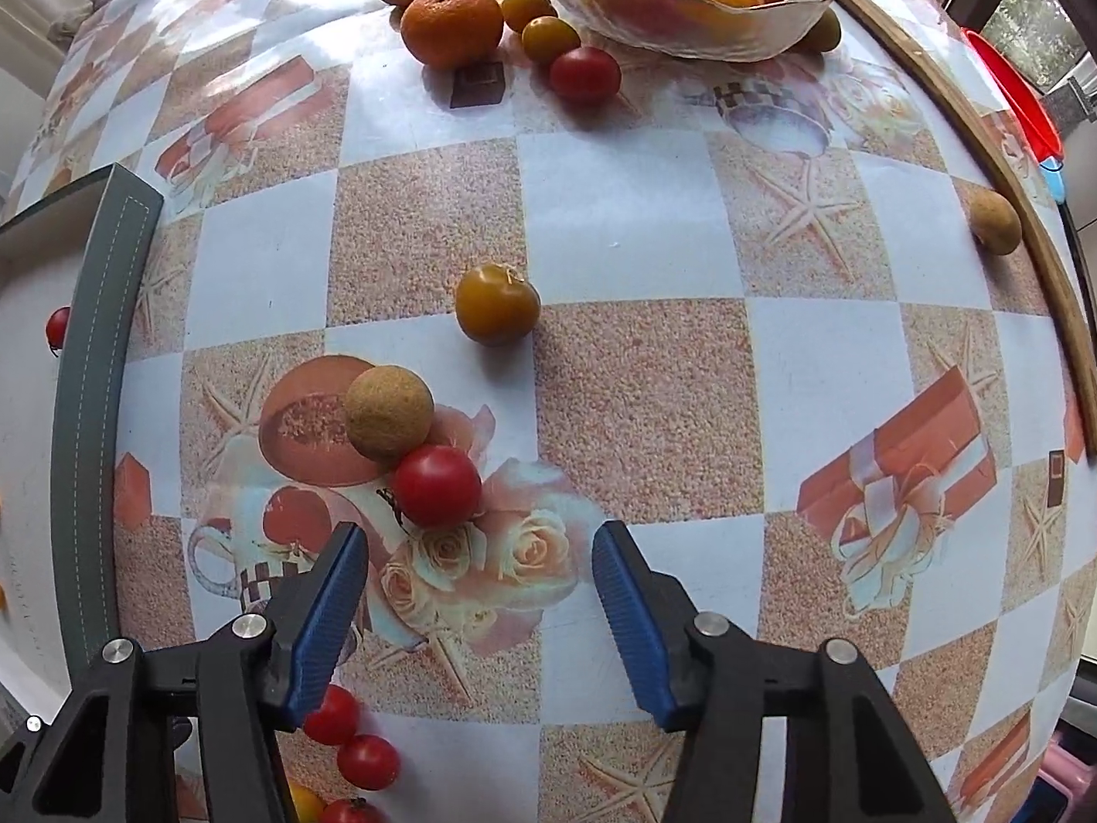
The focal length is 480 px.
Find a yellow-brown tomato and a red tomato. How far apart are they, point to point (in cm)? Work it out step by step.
Yellow-brown tomato: at (496, 304), depth ≈ 11.7 cm
Red tomato: at (434, 486), depth ≈ 11.6 cm
Difference across the image ≈ 4.8 cm
Depth difference = 11.7 − 11.6 = 0.1 cm
Distance = √(difference across the image² + depth difference²) = √(4.8² + 0.1²) = 4.8 cm
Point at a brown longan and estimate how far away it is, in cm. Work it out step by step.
Position in the image: (388, 412)
Edges: (349, 439), (426, 384)
Size in pixels = √((426 − 349)² + (439 − 384)²) = 95 px
True size ≈ 2.5 cm
Depth = focal length × true size ÷ size in pixels = 480 × 2.5 ÷ 95 = 12.6 cm
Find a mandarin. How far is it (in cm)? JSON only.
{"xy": [452, 25], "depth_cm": 12.5}
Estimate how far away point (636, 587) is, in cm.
8.4
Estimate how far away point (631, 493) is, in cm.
12.4
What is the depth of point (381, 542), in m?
0.136
